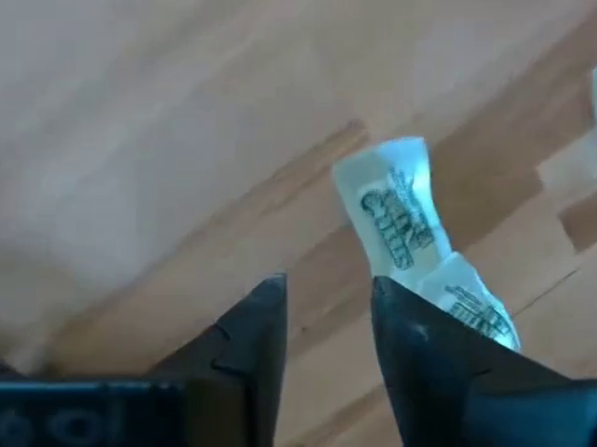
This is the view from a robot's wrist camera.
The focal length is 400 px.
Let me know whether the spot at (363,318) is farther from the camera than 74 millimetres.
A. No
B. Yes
B.
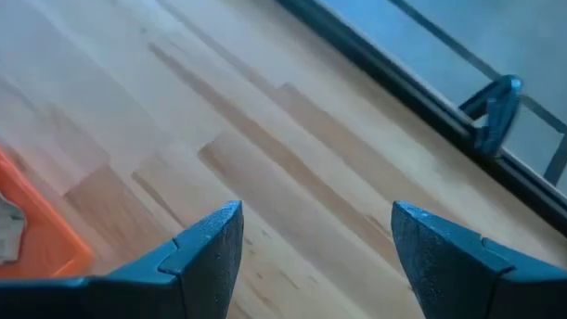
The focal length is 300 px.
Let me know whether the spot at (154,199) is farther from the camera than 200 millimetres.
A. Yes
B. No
A.
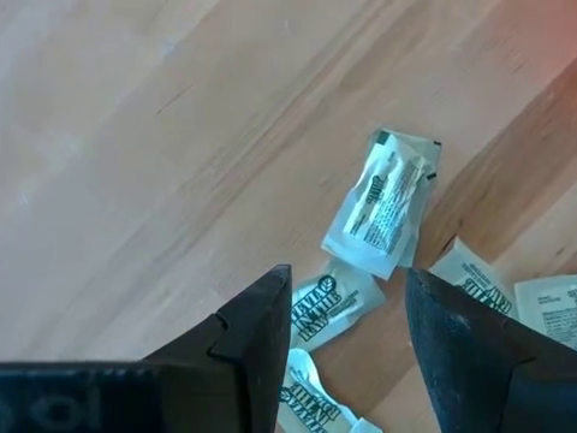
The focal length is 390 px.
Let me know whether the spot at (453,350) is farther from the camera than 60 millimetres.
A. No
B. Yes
B.
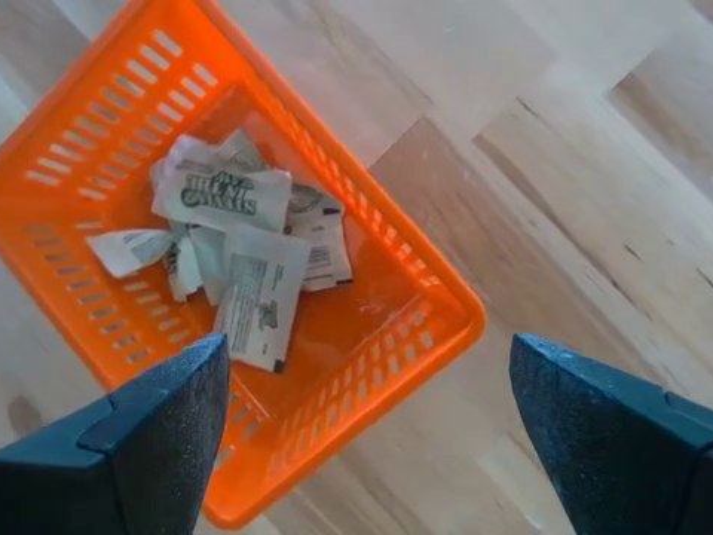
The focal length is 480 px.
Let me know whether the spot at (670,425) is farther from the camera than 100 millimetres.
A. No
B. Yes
A.
